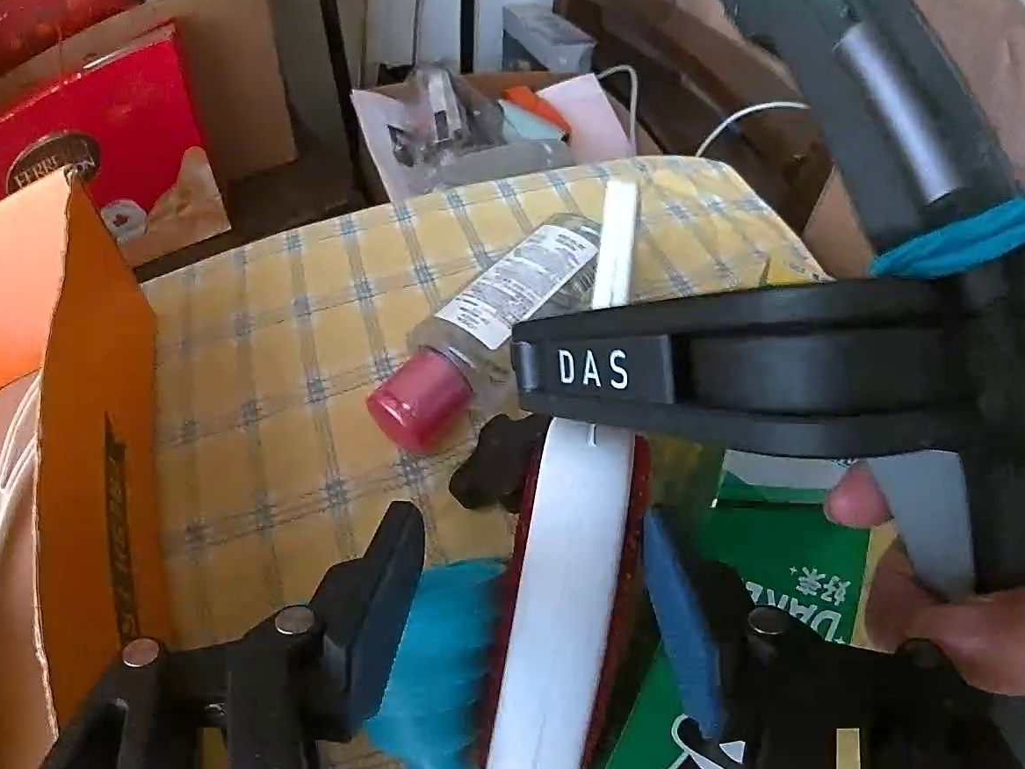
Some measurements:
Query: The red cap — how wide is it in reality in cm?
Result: About 3.4 centimeters.
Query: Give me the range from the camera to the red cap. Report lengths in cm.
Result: About 18.0 centimeters.
